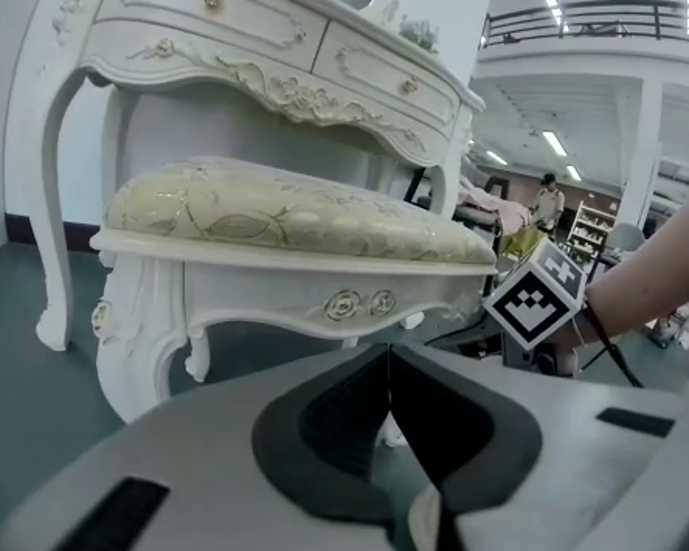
From the viewpoint of this photo, the white dressing table at (252, 38) is 264 millimeters away.
The z-distance from the camera to the spot at pixel (505, 103) is 2808 millimeters.
The spot at pixel (570, 421) lies at a distance from the white dressing table at (252, 38) of about 526 millimeters.
The photo places the spot at pixel (407, 191) at a depth of 858 millimeters.
The spot at pixel (570, 421) is at a depth of 42 millimeters.
The spot at pixel (337, 45) and the spot at pixel (505, 103) are 4552 millimeters apart.
The spot at pixel (300, 33) and the spot at pixel (301, 168) are 490 millimeters apart.
The distance from the camera to the spot at pixel (301, 168) exceeds that to the spot at pixel (300, 33) by 484 millimeters.
